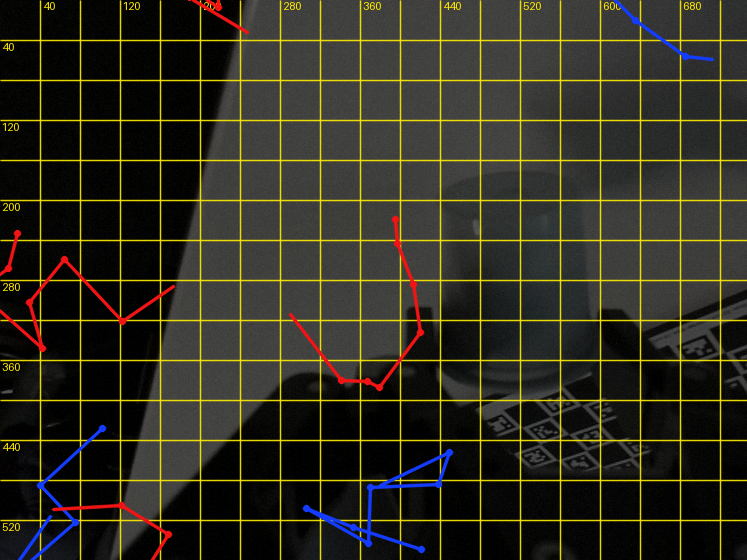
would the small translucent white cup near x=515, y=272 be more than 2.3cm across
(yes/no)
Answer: yes
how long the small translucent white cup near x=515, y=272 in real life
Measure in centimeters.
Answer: 6.1
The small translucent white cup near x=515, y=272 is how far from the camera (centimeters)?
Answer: 13.8
